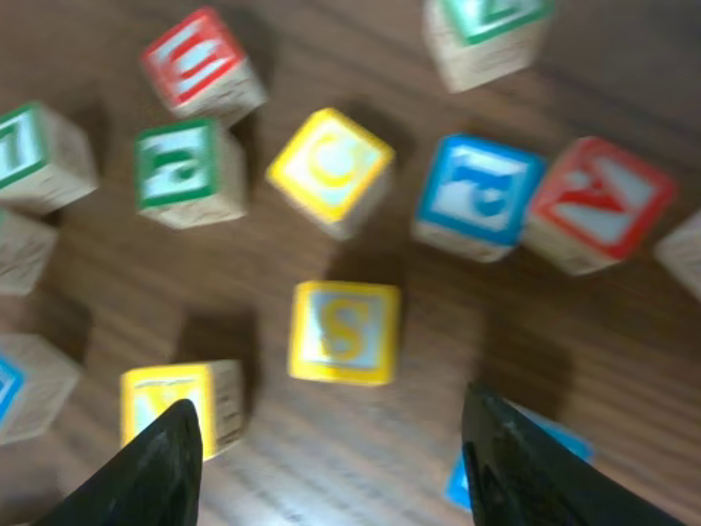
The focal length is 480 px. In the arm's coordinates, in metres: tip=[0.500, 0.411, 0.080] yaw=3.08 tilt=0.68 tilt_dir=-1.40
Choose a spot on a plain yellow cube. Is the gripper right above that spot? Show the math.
Plain yellow cube: at (206, 382)
Where the gripper would land: (358, 406)
Gap right in the image ≈ -0.046 m
Gap up in the image ≈ 0.009 m
Image right, in the arm's axes = (cos(yaw), sin(yaw)) = (cos(3.08), sin(3.08)) = (-0.998, 0.062)
Image up, in the arm's axes = (-sin(yaw), cos(yaw)) = (-0.062, -0.998)
Move = gap right * image right + gap up * image up = -0.046 * (-0.998, 0.062) + 0.009 * (-0.062, -0.998) = (0.045, -0.012) m
Goal = tip + move = (0.500, 0.411) + (0.045, -0.012) = (0.545, 0.399) m
Length of the move = sqrt(0.045^2 + (-0.012)^2) = 0.047 m
Lined up (within 0.02 m)? 0.047 >= 0.02, so no
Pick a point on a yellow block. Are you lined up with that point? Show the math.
Yellow block: at (156, 386)
Where the gripper would land: (358, 406)
Gap right in the image ≈ -0.063 m
Gap up in the image ≈ 0.007 m
Image right, in the arm's axes = (cos(yaw), sin(yaw)) = (cos(3.08), sin(3.08)) = (-0.998, 0.062)
Image up, in the arm's axes = (-sin(yaw), cos(yaw)) = (-0.062, -0.998)
Move = gap right * image right + gap up * image up = -0.063 * (-0.998, 0.062) + 0.007 * (-0.062, -0.998) = (0.062, -0.011) m
Goal = tip + move = (0.500, 0.411) + (0.062, -0.011) = (0.562, 0.400) m
Length of the move = sqrt(0.062^2 + (-0.011)^2) = 0.063 m
Lined up (within 0.02 m)? 0.063 >= 0.02, so no
